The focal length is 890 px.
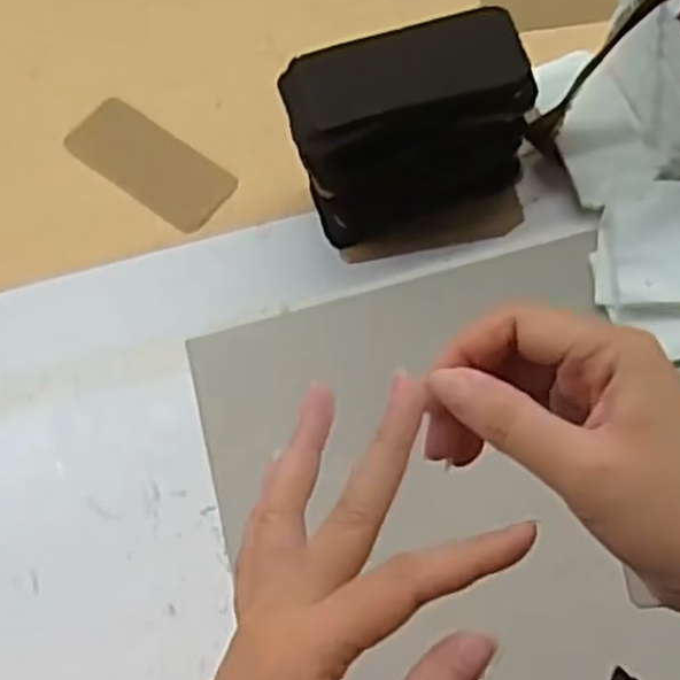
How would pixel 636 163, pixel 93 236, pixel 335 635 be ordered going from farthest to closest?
1. pixel 93 236
2. pixel 636 163
3. pixel 335 635

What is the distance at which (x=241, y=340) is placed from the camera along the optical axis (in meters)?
0.756

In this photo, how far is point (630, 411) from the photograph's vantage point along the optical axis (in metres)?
0.284

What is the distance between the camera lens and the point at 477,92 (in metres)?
0.674

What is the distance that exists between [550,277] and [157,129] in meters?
0.386

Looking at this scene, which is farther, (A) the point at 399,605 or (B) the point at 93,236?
(B) the point at 93,236

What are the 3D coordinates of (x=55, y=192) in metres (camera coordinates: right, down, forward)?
(-0.261, -0.136, 0.825)

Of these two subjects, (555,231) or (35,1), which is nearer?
(555,231)

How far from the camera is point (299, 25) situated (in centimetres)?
87.6

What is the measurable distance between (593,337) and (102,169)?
0.636 metres

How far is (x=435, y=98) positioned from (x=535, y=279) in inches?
6.93

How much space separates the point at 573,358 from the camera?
29.9cm

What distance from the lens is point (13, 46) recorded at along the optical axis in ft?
2.917

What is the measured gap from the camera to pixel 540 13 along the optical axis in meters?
0.855

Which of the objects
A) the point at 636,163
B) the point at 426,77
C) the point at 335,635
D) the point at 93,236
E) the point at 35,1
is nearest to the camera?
the point at 335,635

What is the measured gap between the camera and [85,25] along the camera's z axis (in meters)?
0.894

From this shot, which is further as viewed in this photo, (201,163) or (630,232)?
(201,163)

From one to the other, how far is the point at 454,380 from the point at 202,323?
488mm

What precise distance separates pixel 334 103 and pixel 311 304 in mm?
176

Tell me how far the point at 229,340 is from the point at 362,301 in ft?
0.385

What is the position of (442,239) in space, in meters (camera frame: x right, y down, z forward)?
(0.090, -0.088, 0.769)

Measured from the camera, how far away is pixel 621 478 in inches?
10.63

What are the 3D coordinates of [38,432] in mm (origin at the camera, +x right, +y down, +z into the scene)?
(-245, 74, 741)
